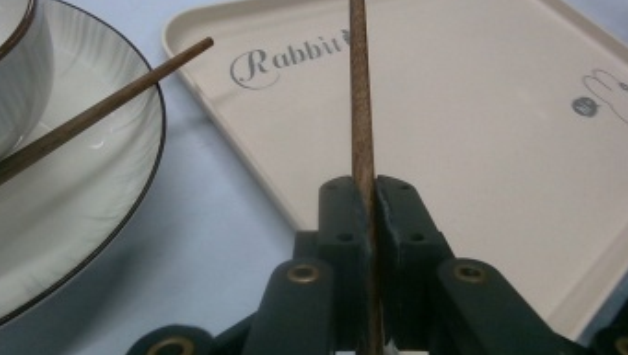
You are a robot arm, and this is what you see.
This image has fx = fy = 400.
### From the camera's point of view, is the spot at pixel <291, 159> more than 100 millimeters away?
yes

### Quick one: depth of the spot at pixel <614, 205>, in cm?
24.6 centimeters

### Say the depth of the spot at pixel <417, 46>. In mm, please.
297 millimeters

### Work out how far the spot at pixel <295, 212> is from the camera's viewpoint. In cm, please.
18.6 centimeters

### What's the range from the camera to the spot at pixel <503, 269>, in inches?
7.9 inches

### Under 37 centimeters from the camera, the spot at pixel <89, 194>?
yes

